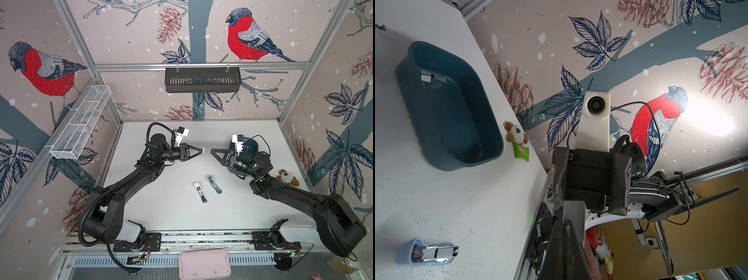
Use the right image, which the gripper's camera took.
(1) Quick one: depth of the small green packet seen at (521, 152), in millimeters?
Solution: It's roughly 584 mm from the lens.
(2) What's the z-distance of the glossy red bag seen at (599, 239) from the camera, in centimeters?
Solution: Around 84.5 cm.
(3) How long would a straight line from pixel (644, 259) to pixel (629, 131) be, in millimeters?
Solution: About 874 mm.
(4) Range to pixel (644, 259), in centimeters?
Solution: Looks like 104.0 cm.
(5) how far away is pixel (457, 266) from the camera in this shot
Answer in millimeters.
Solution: Roughly 281 mm.
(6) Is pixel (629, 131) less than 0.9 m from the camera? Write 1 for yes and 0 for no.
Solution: 1
